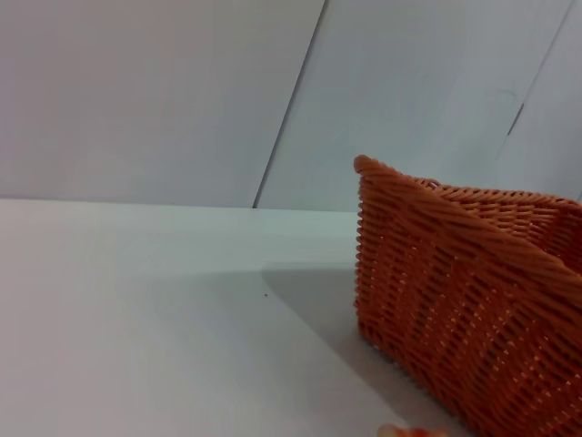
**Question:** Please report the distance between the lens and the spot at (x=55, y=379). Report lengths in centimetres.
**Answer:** It's roughly 23 cm from the lens.

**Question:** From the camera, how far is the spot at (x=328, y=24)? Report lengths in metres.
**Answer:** Looks like 0.42 m.

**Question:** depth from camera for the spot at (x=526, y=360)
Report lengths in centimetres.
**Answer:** I'd estimate 25 cm.

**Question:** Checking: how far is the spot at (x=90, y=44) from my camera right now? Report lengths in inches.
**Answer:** Its depth is about 13 in.

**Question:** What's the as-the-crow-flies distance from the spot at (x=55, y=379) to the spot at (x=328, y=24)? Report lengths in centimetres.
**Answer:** 31 cm

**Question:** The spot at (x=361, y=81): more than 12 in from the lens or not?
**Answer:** Yes

